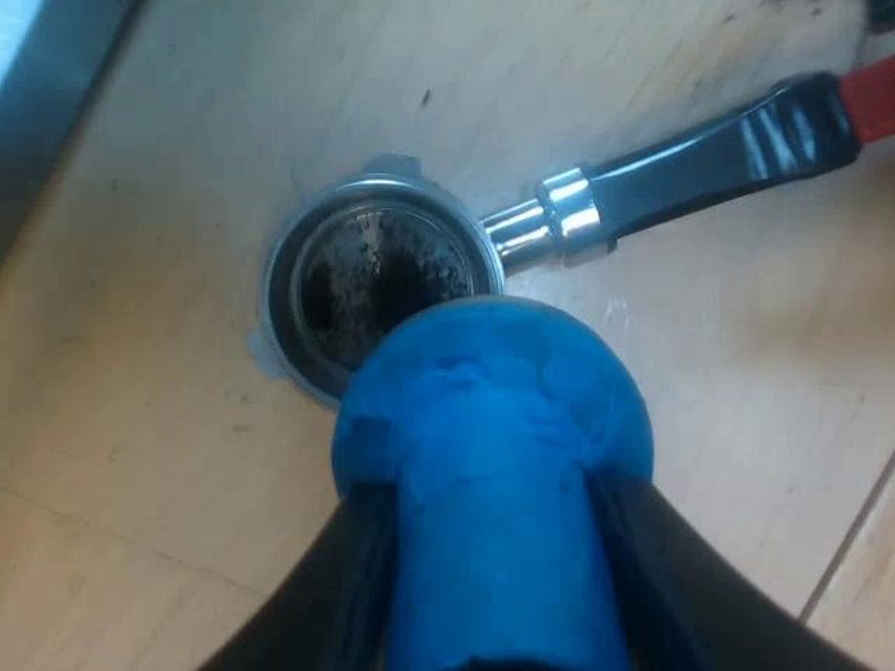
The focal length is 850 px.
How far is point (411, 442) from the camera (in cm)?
11.2
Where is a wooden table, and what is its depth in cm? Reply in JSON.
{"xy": [168, 462], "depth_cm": 24.0}
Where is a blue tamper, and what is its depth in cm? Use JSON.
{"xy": [490, 420], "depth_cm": 11.1}
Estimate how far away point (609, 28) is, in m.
0.246
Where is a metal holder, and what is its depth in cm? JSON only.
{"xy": [378, 287], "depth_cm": 22.2}
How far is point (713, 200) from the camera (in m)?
0.232
